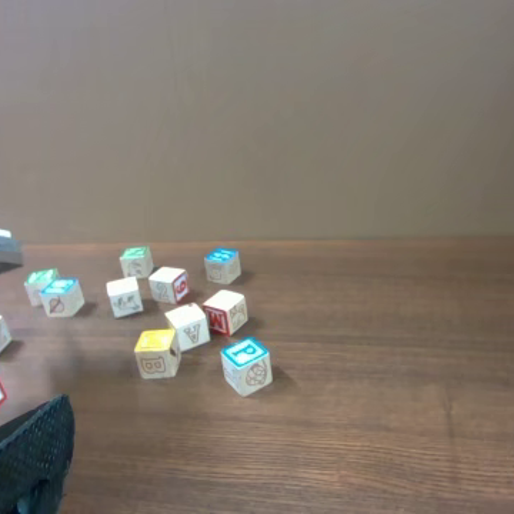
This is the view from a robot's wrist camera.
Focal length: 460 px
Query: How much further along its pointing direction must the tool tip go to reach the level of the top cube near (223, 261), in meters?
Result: Roughly 0.406 meters
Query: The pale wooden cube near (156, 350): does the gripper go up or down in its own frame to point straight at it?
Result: Down
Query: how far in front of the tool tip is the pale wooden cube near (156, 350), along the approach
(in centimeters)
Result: Roughly 24.5 centimeters
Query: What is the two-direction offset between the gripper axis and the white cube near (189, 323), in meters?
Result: Left 0.100 meters, down 0.159 meters
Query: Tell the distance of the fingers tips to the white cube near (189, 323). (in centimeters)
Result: Roughly 34.1 centimeters
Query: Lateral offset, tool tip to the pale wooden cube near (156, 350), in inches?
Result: Left 4.7 inches
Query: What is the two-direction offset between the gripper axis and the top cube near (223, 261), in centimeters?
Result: Left 8.7 centimeters, down 15.4 centimeters
